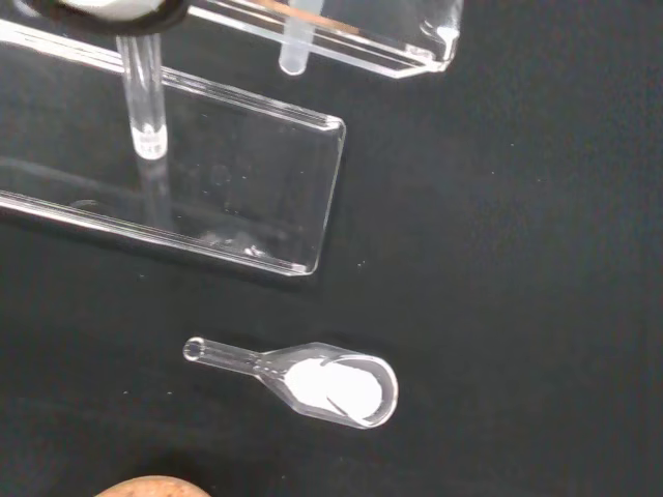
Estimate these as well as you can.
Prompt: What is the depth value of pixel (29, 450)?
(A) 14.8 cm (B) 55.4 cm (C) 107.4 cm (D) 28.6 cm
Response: D

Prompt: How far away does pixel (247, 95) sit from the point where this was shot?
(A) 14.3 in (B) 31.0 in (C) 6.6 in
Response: A

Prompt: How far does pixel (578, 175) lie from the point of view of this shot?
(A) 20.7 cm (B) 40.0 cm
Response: B

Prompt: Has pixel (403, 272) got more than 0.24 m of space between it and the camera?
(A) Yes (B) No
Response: A

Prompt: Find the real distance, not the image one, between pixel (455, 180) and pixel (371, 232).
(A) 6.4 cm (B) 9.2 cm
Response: A

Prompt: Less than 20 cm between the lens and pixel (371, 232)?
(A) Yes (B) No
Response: B

